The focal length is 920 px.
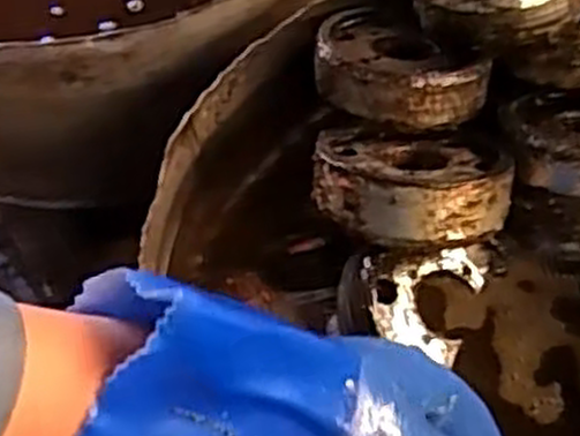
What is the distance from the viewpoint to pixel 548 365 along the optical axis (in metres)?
0.54

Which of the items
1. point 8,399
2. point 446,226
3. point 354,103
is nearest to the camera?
point 8,399

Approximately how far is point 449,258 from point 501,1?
6.53 inches

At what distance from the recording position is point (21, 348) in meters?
0.36

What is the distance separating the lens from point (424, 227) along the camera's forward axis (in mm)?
520

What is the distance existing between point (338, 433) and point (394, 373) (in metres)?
0.06

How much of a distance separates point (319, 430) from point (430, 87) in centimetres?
25.1

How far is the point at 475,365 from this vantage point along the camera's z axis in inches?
21.52

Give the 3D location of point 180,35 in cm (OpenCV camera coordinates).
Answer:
(-7.8, -13.2, 67.0)

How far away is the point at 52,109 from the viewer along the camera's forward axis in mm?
714

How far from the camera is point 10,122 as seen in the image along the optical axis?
743 millimetres

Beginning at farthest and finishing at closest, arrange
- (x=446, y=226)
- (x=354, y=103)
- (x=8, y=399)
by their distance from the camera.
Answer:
(x=354, y=103) → (x=446, y=226) → (x=8, y=399)

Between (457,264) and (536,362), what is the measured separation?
0.254 ft

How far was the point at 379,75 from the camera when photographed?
57.7 centimetres

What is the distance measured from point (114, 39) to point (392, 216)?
0.26m

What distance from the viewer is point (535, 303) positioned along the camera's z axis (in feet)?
1.85

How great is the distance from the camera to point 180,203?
0.63m

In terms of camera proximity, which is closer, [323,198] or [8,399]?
[8,399]

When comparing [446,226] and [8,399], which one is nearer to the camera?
[8,399]

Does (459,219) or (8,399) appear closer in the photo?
(8,399)

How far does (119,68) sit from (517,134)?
29.4 cm

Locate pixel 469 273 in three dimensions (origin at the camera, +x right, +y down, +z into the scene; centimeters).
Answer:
(11.3, 3.5, 57.6)

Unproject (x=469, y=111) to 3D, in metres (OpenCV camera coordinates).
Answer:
(0.118, -0.070, 0.596)
